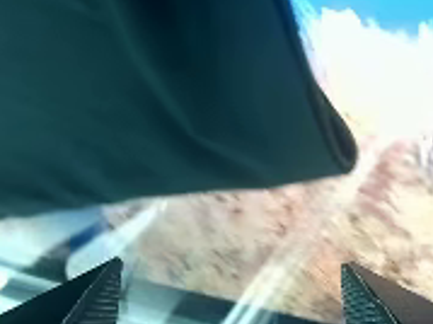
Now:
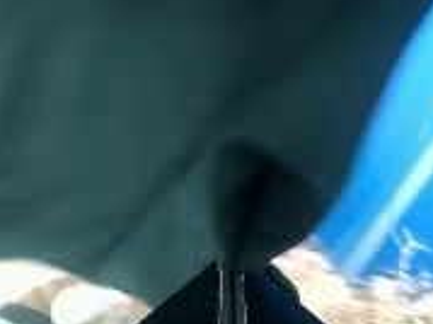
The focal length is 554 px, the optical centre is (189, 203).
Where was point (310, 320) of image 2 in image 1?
on the gripper
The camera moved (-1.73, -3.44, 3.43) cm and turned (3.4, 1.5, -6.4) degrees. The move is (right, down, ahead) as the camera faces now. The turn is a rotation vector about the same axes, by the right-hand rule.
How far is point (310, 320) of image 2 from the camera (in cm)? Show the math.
In image 1: it moves with the camera, so can't triangulate
Estimated depth ≈ 12.7 cm
